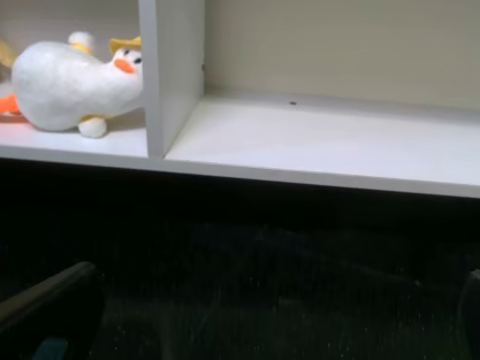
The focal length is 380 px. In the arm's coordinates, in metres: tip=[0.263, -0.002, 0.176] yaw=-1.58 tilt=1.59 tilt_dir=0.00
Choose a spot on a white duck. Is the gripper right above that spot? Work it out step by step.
White duck: at (75, 90)
Spot straight below the gripper: below the picture
Error right in the picture ≈ -0.171 m
Error up in the picture ≈ 0.214 m
Picture right, in the arm's axes = (cos(yaw), sin(yaw)) = (cos(-1.58), sin(-1.58)) = (-0.009, -1.000)
Picture up, in the arm's axes = (-sin(yaw), cos(yaw)) = (1.000, -0.009)
Move = error right × picture right + error up × picture up = -0.171 × (-0.009, -1.000) + 0.214 × (1.000, -0.009) = (0.216, 0.169) m
Goal = tip + move = (0.263, -0.002) + (0.216, 0.169) = (0.479, 0.167) m
Distance to move = √(0.216² + 0.169²) = 0.274 m
Lined up (within 0.02 m)? 0.274 ≥ 0.02, so no
